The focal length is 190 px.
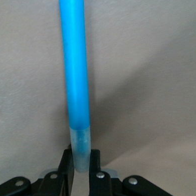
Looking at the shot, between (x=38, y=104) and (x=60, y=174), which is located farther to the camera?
(x=38, y=104)

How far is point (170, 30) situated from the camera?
13.8 centimetres

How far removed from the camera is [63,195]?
11.8cm

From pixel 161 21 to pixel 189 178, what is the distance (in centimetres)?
13.6

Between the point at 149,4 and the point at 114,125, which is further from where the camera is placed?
the point at 114,125

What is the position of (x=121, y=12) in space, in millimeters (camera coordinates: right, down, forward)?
(16, -60, 133)

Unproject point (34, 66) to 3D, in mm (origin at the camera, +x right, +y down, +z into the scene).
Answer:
(-47, -23, 141)

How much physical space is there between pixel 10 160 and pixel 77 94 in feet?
0.294

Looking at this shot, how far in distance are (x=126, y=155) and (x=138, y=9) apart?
0.116 metres

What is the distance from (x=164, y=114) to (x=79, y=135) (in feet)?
0.231

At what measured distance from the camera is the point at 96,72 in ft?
0.473

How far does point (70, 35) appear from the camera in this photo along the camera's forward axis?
0.113 metres

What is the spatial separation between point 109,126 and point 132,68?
4.9cm

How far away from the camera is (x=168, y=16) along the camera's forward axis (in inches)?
5.33

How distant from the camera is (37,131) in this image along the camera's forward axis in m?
0.156

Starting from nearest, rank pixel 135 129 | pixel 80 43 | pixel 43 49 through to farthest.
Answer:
pixel 80 43 → pixel 43 49 → pixel 135 129

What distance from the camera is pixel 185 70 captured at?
147 mm

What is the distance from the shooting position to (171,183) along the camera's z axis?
0.576 ft

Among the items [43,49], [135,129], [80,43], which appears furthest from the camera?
[135,129]

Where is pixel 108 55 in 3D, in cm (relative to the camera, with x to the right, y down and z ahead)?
(0.8, -3.1, 14.1)

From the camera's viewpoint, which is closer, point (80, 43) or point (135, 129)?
point (80, 43)

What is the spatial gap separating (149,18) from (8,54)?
0.105m

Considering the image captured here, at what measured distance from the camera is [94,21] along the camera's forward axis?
13.4 cm
